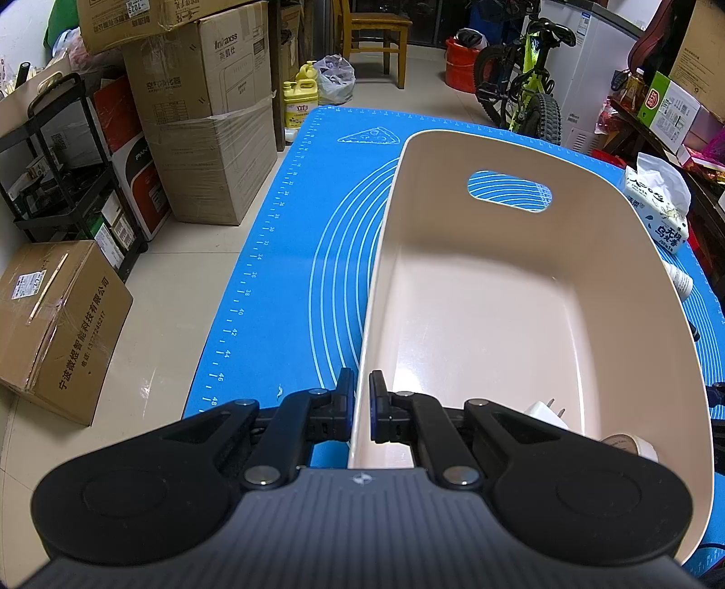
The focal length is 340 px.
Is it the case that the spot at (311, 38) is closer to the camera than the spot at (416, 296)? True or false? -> False
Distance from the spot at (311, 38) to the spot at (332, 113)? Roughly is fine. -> 151 cm
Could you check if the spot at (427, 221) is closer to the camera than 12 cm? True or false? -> False
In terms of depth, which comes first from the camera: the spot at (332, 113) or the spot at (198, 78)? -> The spot at (332, 113)
